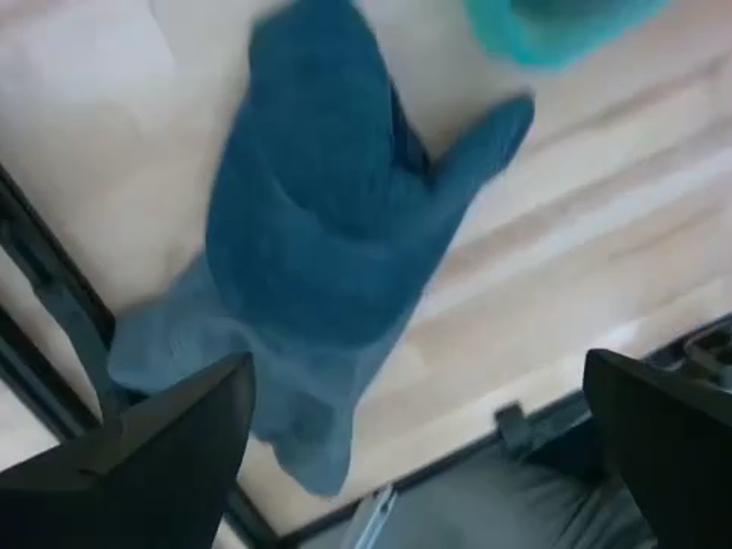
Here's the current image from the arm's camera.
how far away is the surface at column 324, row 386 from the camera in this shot about 31.4 centimetres
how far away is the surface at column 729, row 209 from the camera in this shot about 41.3 centimetres
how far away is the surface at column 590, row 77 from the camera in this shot about 34.5 centimetres
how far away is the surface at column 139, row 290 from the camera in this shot about 33.5 centimetres
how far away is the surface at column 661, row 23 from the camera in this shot about 34.2 centimetres
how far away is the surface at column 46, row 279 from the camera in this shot about 29.9 centimetres
